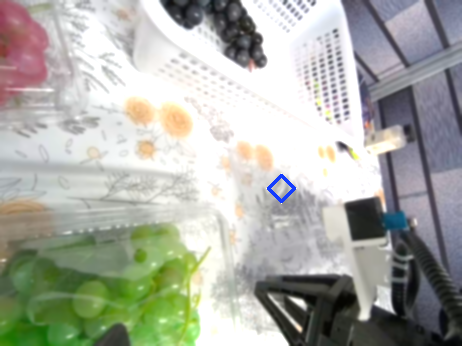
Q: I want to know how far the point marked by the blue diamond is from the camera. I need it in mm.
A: 398 mm or so.
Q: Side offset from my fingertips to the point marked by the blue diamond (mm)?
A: 66 mm to the right or so.
